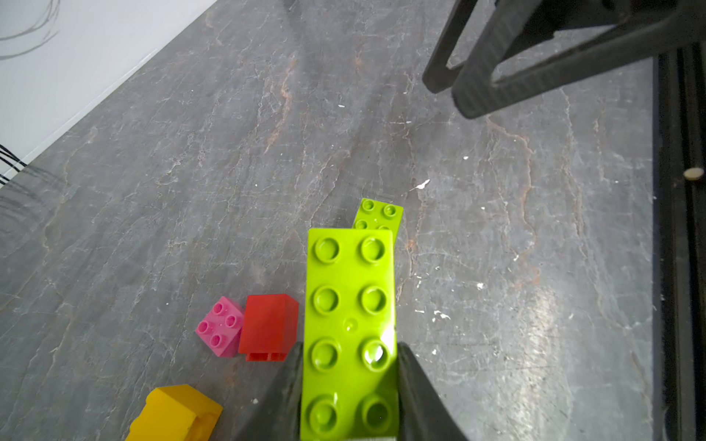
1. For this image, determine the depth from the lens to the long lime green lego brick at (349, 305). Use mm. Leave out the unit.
85
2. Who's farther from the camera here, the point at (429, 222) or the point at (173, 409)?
point at (429, 222)
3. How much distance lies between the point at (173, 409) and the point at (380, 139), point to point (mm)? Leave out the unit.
286
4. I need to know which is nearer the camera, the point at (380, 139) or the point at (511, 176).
point at (511, 176)
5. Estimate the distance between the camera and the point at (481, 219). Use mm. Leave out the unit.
230
